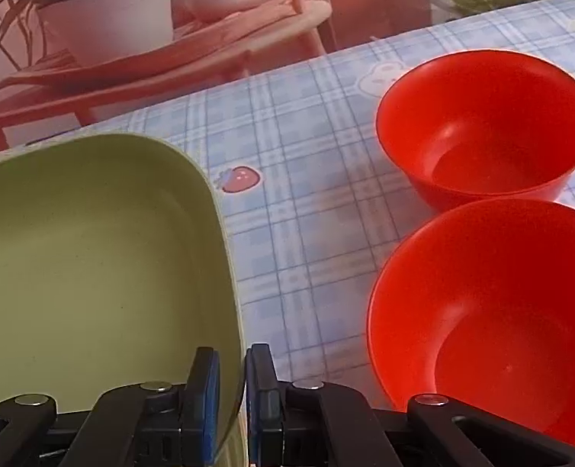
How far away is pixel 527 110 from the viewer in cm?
30.3

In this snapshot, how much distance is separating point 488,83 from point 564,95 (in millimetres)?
49

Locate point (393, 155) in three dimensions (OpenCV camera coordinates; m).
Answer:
(0.052, -0.038, 0.274)

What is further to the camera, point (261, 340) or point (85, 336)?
point (261, 340)

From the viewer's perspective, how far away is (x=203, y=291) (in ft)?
0.58

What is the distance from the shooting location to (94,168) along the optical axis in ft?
0.66

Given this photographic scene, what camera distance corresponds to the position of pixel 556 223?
22.7 cm

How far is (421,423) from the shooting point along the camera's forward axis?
3.32 inches

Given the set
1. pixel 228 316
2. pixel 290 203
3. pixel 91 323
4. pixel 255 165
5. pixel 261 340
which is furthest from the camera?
pixel 255 165

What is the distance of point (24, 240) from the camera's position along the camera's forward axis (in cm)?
20.2

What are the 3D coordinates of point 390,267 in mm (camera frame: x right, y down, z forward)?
(42, 14, 229)

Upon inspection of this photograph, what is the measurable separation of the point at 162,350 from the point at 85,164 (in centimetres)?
7.8

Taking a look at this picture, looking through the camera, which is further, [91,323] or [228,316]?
[91,323]

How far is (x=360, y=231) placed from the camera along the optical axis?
1.018ft

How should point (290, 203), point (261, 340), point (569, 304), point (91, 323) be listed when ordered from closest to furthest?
point (91, 323) < point (569, 304) < point (261, 340) < point (290, 203)

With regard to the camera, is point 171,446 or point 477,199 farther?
point 477,199

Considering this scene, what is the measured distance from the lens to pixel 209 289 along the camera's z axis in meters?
0.17

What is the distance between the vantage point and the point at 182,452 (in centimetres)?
8.8

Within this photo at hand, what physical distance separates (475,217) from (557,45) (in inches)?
9.04

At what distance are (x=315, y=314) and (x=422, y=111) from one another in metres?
0.13

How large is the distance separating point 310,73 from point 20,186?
0.914ft

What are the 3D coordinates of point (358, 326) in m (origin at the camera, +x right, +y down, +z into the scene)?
(0.035, 0.045, 0.272)

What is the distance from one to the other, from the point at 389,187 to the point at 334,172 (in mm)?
38
